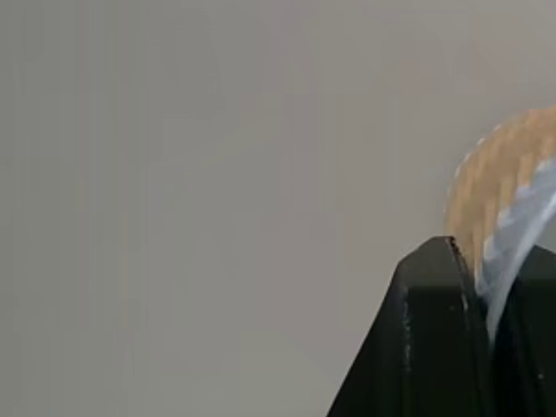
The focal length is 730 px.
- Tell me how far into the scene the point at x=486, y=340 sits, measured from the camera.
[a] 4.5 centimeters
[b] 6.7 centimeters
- [b]
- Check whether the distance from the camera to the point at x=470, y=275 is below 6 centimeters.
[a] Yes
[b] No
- [b]
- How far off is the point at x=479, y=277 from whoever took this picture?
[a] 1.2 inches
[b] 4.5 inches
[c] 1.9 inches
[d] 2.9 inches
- [d]
